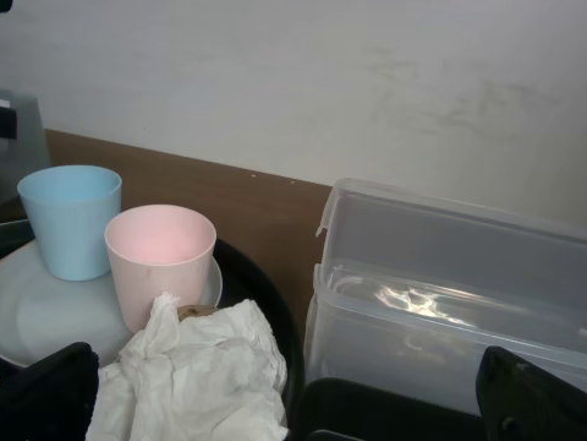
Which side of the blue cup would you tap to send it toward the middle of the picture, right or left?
left
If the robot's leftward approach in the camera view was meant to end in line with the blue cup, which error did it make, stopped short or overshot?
stopped short
